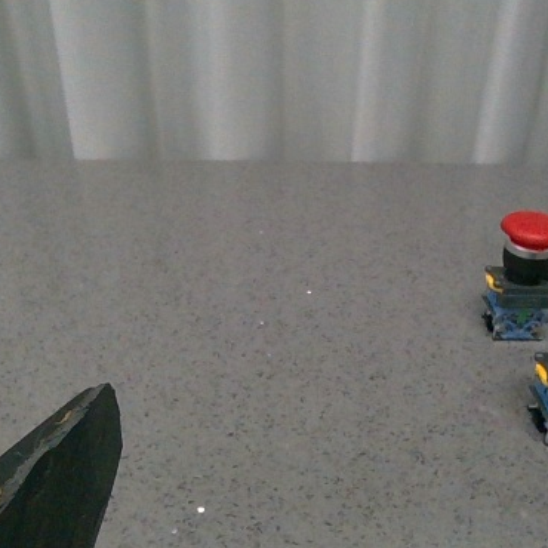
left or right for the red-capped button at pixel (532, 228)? Right.
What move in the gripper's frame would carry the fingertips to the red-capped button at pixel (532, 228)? Right: 12.9 cm, down: 8.0 cm, forward: 23.4 cm.
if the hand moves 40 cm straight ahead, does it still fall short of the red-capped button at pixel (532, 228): No.
